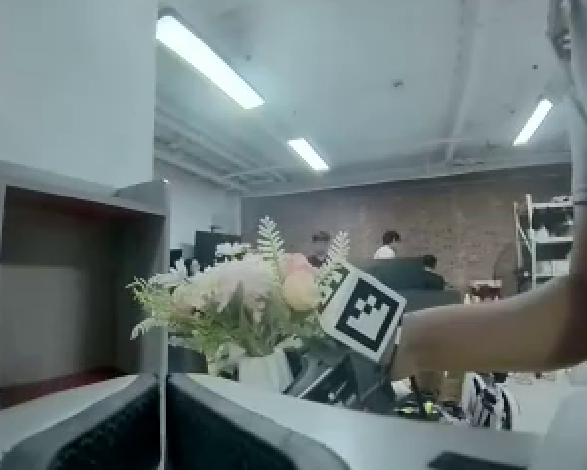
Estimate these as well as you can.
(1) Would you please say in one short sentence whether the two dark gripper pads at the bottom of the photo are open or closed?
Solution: The gripper looks closed, with only a very thin gap between its two sides.
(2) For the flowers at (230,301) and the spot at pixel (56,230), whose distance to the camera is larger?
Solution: The spot at pixel (56,230)
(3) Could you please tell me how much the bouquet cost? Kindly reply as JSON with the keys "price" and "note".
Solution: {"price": null, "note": "The price can't be determined from the photo."}
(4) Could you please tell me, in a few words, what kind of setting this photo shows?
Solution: An indoor workspace with a brick wall
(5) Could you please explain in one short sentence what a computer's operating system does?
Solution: An operating system manages a computer's hardware and lets other programs run on it.
